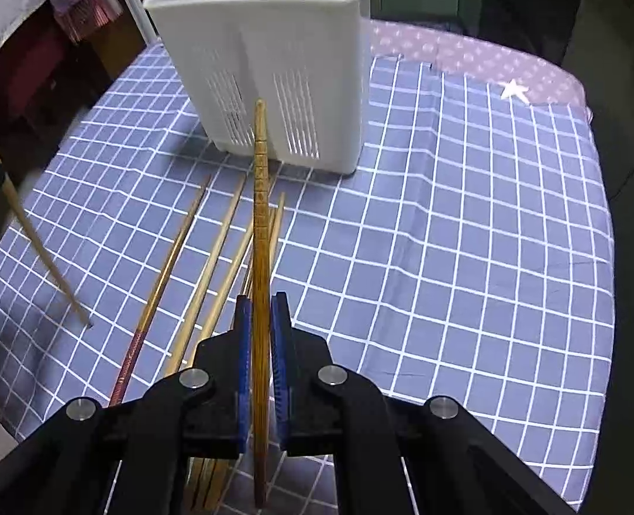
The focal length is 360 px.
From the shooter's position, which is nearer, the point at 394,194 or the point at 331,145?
the point at 331,145

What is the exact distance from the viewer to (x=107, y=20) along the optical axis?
36.45 inches

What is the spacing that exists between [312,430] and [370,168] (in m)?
0.253

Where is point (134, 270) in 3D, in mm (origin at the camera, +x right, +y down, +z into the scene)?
(-147, 13, 268)

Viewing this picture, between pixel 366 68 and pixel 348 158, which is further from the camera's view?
pixel 348 158

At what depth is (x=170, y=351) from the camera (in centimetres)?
23.9

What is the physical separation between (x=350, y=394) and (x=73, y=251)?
0.309m

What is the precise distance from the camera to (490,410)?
8.21 inches

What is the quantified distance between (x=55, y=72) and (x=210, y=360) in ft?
5.073

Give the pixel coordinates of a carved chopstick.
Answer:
(259, 215)

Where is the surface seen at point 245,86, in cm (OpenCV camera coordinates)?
(-4.7, -11.7, 22.4)

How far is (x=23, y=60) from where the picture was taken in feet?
2.671

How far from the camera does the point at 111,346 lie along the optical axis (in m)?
0.241

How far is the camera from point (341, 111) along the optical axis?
0.224 meters

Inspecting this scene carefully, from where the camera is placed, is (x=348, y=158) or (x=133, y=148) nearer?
(x=348, y=158)

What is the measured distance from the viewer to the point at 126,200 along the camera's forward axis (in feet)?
0.982

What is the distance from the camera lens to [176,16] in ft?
0.569

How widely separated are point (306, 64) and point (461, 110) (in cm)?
19.7
